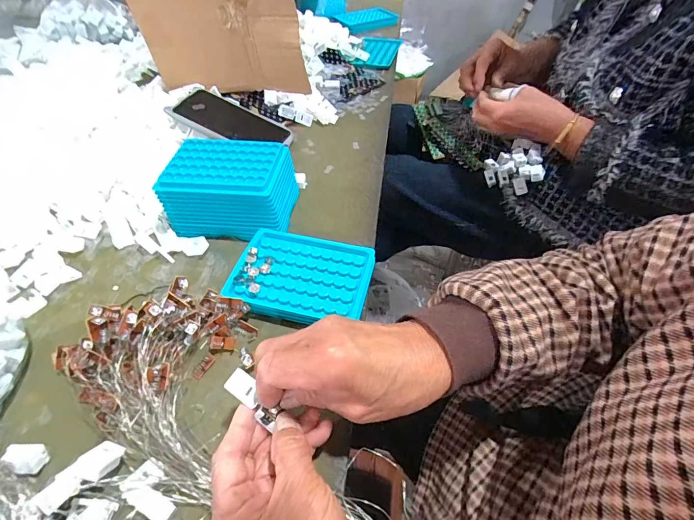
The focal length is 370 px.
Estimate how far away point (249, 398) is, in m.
0.26
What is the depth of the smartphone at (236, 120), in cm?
55.8
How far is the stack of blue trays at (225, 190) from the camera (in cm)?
44.0
